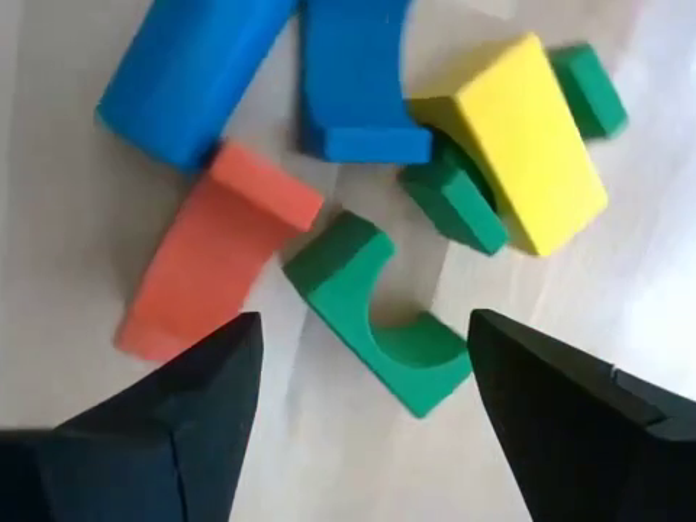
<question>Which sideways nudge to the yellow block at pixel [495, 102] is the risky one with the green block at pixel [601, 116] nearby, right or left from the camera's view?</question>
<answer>right</answer>
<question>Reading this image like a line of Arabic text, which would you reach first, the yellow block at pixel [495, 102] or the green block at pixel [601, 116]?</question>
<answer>the green block</answer>
